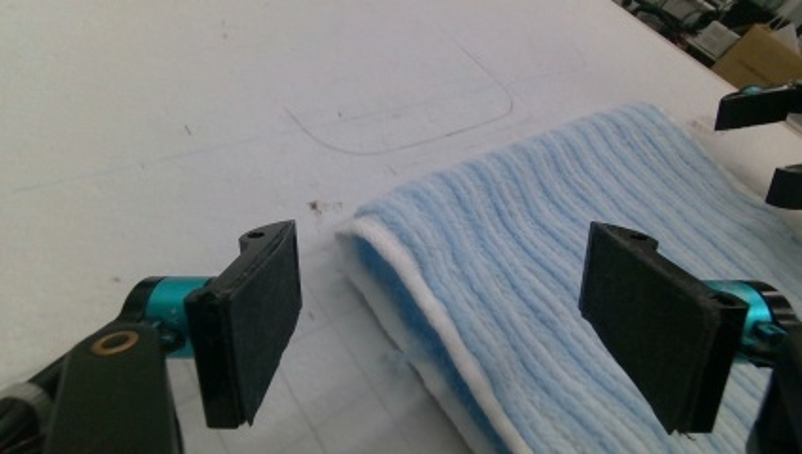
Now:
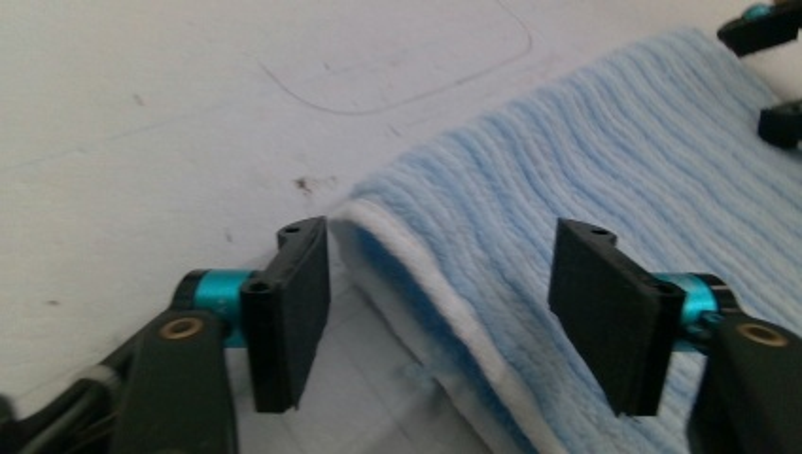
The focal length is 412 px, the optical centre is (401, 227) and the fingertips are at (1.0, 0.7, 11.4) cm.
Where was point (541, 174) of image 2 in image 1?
[510, 213]
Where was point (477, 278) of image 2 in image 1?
[450, 285]
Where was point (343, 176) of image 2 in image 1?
[347, 203]
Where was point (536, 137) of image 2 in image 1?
[508, 182]
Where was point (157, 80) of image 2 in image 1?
[204, 115]
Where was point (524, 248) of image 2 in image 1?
[491, 269]
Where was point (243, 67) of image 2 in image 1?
[271, 110]
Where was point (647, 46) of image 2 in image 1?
[610, 116]
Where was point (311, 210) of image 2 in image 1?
[320, 227]
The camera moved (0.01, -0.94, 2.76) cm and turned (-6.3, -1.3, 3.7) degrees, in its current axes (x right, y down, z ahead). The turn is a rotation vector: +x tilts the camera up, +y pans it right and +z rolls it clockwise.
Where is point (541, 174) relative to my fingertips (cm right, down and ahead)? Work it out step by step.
Match in image 1: (510, 213)
Lens distortion: small
With the camera's turn undone = (510, 213) rotated by (6.3, 1.3, -3.7) degrees = (519, 160)
Disparity in x = 519 - 541 = -22 px
Pixels from centre = 519 - 401 = 118 px
Depth = (focal length · move right - pixels from centre · move ahead) / disparity = (412 · 0.01 - 118 · 2.76) / (-22) = (4.12 - 325.68) / (-22) = -321.56 / (-22) = 14.6 cm
Right of the camera = (x - centre x) · depth / focal length = (541 - 401) · 14.6 / 412 = 5.0 cm
Down from the camera = (y - centre y) · depth / focal length = (174 - 227) · 14.6 / 412 = -1.9 cm
Offset = (right, down, depth) - fingertips = (5.0, -1.9, 14.6) - (1.0, 0.7, 11.4) = (4.0, -2.6, 3.2) cm
Between the fingers? no
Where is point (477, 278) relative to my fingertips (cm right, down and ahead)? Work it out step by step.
Match in image 1: (450, 285)
Lens distortion: small
With the camera's turn undone = (450, 285) rotated by (6.3, 1.3, -3.7) degrees = (461, 236)
Disparity in y = 236 - 278 = -42 px
Pixels from centre = 236 - 227 = 9 px
Depth = (focal length · move down - pixels from centre · move ahead) / disparity = (412 · (-0.94) - 9 · 2.76) / (-42) = (-387.28 - 24.84) / (-42) = -412.12 / (-42) = 9.8 cm
Right of the camera = (x - centre x) · depth / focal length = (477 - 401) · 9.8 / 412 = 1.8 cm
Down from the camera = (y - centre y) · depth / focal length = (278 - 227) · 9.8 / 412 = 1.2 cm
Offset = (right, down, depth) - fingertips = (1.8, 1.2, 9.8) - (1.0, 0.7, 11.4) = (0.8, 0.5, -1.6) cm
Between the fingers? yes
